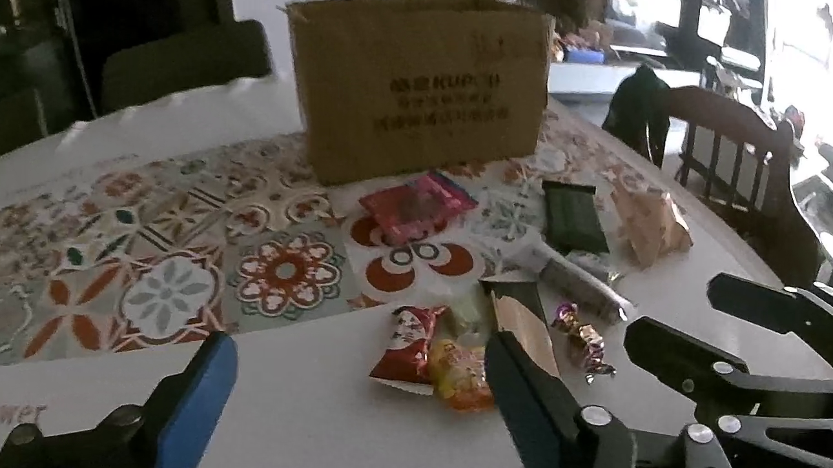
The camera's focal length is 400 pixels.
(1) The purple candy @ [581, 339] would fall on which page of a book spread, right or left, if the image is printed mirrored?
Solution: left
(2) A person facing the same way as the camera: which side of the pink packet @ [417, 206] is the purple candy @ [581, 339] on for them, right or left?
Solution: right
(3) Reading the picture upward from its lower edge, which comes last, the purple candy @ [581, 339] or the dark green packet @ [573, 213]?
Solution: the dark green packet
(4) Suppose we store range-from-camera for the pink packet @ [417, 206] and the purple candy @ [581, 339]. Which gets the maximum of the two ranges, the purple candy @ [581, 339] or the pink packet @ [417, 206]?
Solution: the pink packet
(5) If the red packet @ [406, 343] slid into the dark green packet @ [573, 213], which way would the dark green packet @ [573, 213] get knocked from the camera's view, right or left?
Solution: right
(6) If the gripper were lined up over the dark green packet @ [573, 213] but meant to reach the pink packet @ [417, 206], which way should it shift in the image, left or right?
Solution: left
